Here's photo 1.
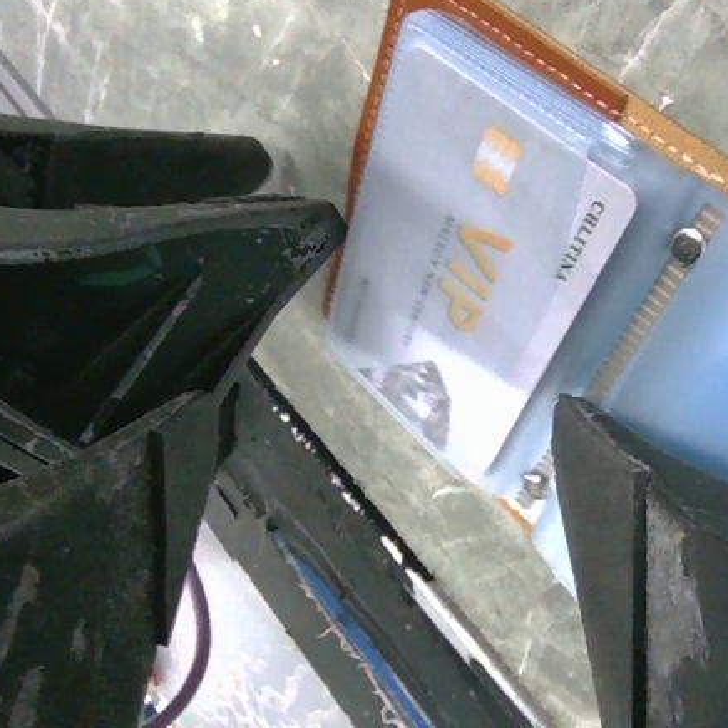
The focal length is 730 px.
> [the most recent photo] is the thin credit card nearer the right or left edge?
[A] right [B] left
[A] right
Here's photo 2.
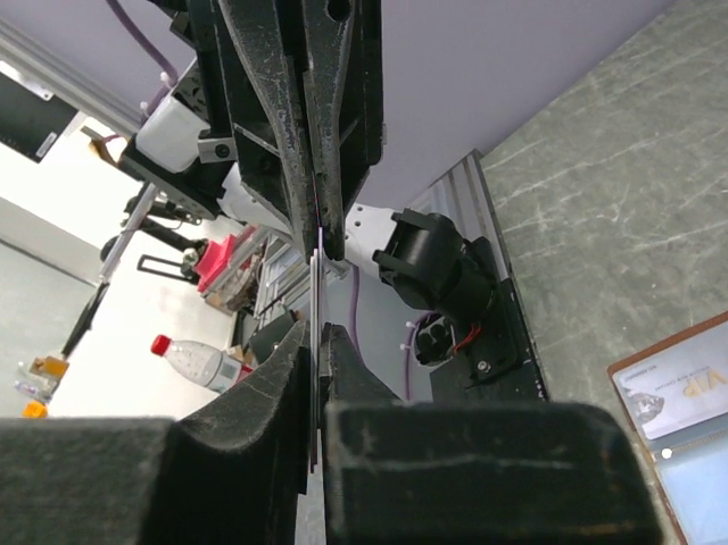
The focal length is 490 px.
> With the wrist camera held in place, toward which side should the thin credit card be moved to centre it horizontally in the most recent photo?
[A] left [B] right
[A] left
